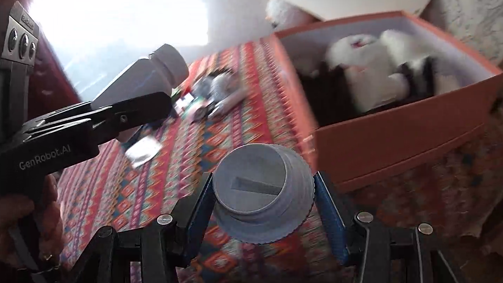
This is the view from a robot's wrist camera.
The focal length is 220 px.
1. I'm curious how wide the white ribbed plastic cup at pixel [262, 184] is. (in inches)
Around 2.0 inches.
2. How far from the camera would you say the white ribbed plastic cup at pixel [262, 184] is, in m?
Around 0.102 meters.
